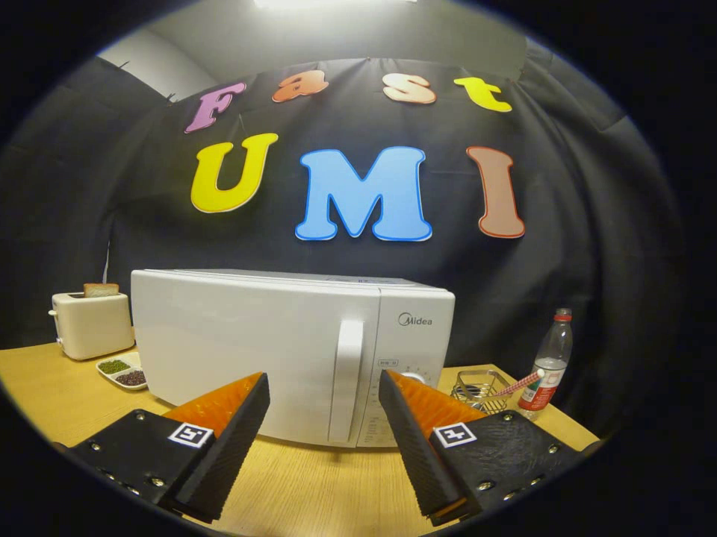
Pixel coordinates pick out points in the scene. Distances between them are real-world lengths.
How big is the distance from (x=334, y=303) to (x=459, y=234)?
0.45 metres

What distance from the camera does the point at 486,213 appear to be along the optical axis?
545 millimetres

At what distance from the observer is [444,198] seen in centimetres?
55.6

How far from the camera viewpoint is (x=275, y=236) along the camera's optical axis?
0.59 m

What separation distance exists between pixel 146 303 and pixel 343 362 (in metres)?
0.25

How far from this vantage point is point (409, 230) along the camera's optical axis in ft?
1.84

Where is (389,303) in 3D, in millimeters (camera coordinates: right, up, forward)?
(28, -35, 215)

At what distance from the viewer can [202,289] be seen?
212 mm

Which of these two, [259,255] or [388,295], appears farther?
[259,255]

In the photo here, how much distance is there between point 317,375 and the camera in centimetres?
21.0

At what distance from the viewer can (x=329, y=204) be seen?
58.4 cm

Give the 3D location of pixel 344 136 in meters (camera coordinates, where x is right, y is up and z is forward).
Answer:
(-0.027, 0.431, 0.597)

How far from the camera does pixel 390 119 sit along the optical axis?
58.7cm

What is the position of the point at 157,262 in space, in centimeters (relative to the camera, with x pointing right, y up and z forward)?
(-65.0, 3.0, 60.3)

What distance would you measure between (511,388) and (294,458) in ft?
0.95

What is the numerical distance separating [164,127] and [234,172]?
60.5 cm

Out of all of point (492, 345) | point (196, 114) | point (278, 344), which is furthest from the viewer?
point (196, 114)

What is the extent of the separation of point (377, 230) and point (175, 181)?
2.342 feet

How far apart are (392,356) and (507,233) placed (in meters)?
0.52

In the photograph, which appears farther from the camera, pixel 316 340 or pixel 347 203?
pixel 347 203

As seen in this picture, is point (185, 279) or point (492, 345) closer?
point (185, 279)

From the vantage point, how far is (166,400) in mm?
240

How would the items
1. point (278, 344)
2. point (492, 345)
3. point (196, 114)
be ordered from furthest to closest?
point (196, 114)
point (492, 345)
point (278, 344)
